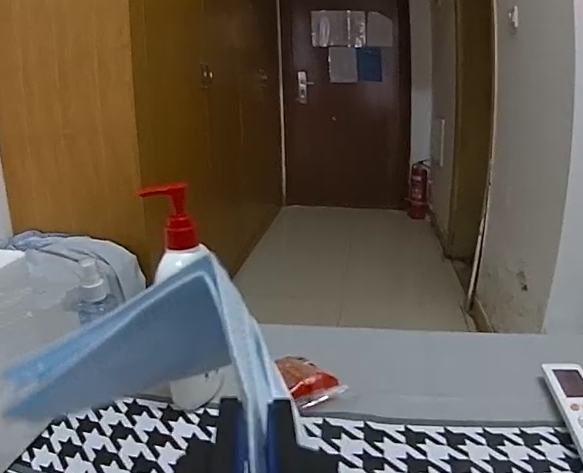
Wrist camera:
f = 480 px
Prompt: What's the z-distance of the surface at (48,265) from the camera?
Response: 53.0 in

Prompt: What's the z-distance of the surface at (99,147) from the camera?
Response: 56.3 in

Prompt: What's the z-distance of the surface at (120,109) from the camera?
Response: 54.2 in

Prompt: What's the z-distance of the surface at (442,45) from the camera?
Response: 116.2 in

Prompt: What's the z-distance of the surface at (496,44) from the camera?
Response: 69.0 in

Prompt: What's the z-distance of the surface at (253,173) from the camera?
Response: 116.0 in

